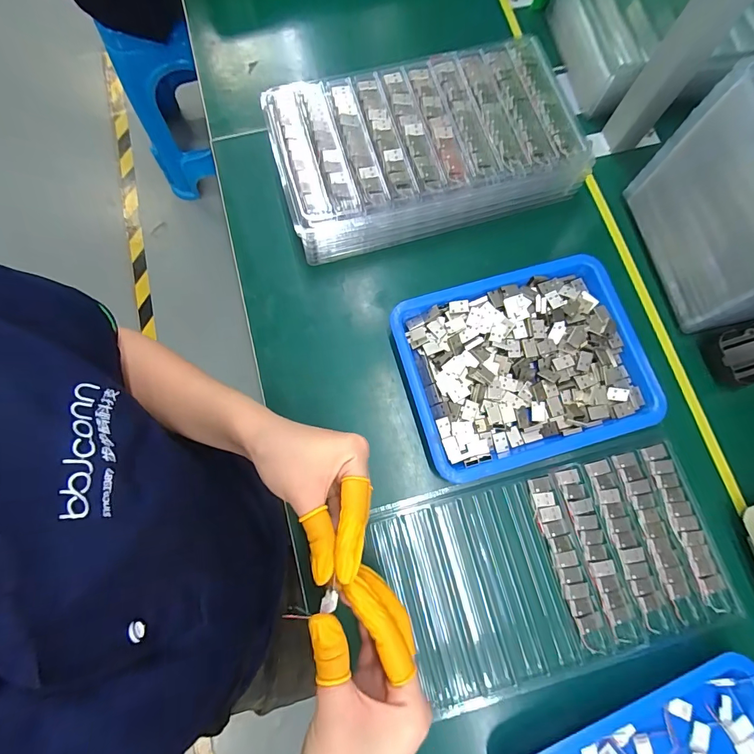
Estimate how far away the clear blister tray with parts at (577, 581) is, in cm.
33.2
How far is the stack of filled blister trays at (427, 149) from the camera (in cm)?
40.3
